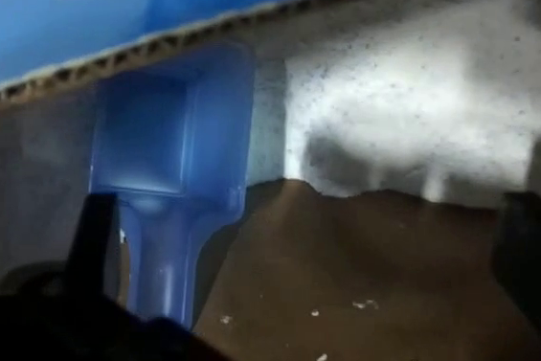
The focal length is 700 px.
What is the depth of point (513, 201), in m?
0.154
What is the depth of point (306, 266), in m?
0.271
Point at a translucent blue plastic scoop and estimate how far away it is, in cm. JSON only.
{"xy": [172, 128], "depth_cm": 27.4}
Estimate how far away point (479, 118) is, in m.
0.275
